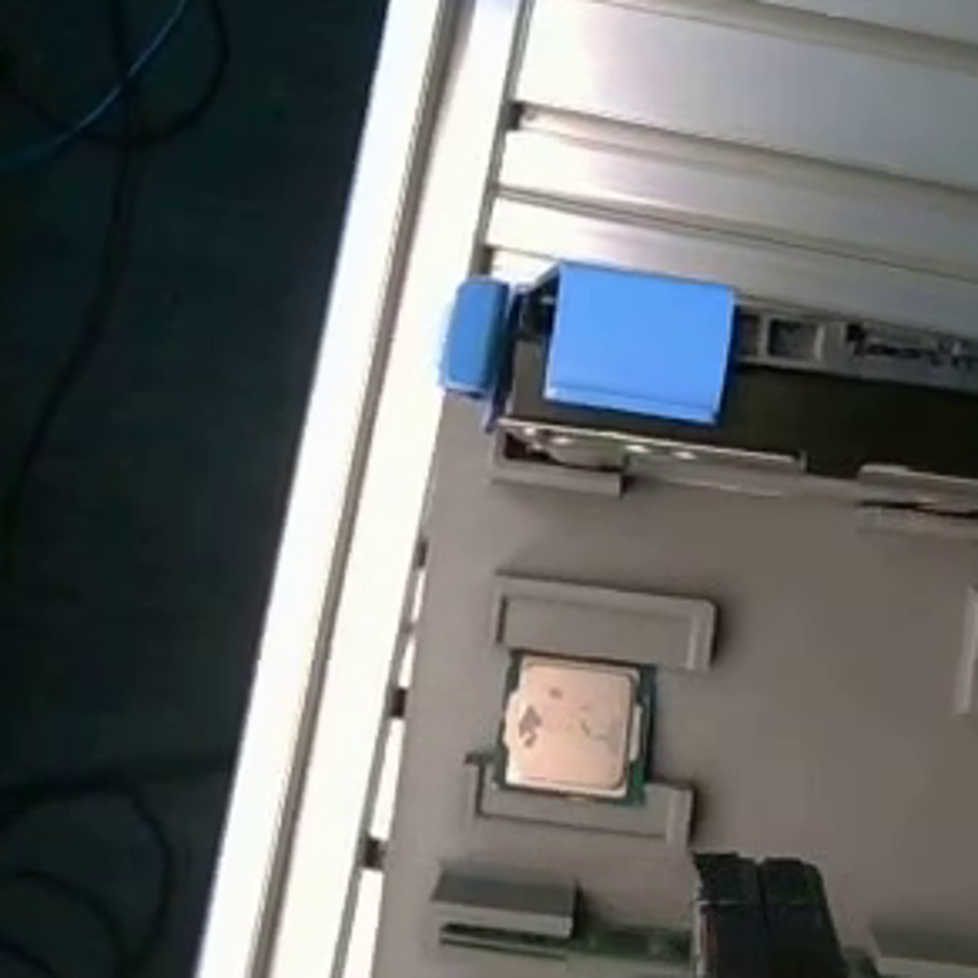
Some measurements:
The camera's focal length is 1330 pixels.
Looking through the camera, the processor chip at 574,711 is about 33.3 centimeters away.
Measured across, the processor chip at 574,711 comes to 3.5 centimeters.
